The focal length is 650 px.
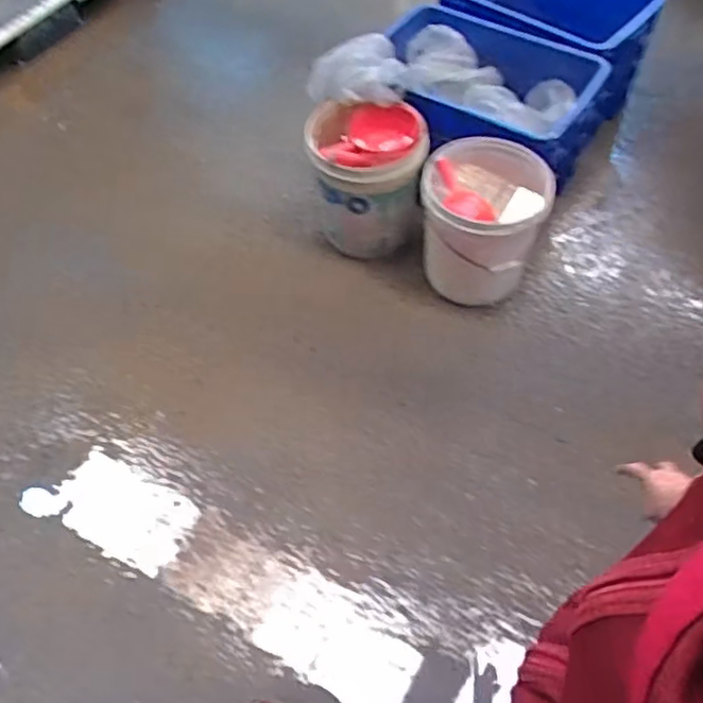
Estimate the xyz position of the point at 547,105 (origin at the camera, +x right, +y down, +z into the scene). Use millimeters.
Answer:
(604, -757, 2016)

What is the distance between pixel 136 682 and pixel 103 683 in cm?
7.1

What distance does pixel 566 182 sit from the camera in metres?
2.29

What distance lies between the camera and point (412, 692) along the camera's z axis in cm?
131.5

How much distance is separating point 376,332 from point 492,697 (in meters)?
0.95

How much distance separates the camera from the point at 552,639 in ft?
1.70

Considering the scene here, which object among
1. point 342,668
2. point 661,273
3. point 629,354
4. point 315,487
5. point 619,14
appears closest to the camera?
point 342,668

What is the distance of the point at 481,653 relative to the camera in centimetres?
136.0

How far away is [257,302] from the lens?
6.315 feet

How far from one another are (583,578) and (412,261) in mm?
1028

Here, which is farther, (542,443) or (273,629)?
(542,443)

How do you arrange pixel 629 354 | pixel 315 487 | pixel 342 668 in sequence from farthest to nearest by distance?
pixel 629 354 → pixel 315 487 → pixel 342 668

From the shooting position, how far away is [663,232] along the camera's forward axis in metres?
2.23

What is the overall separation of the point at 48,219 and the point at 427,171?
121.6 centimetres

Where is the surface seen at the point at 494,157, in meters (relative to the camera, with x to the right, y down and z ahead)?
(0.401, -0.544, 1.839)

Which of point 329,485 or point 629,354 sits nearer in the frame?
point 329,485

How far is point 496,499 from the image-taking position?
158.0cm

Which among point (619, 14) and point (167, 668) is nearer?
point (167, 668)

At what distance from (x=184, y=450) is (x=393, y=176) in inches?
36.01

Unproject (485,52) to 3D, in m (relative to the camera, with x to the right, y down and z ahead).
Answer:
(0.453, -1.008, 2.206)

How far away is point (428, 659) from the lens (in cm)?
135.8

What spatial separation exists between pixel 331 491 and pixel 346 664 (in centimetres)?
38.7

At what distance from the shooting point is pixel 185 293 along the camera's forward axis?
193.6cm
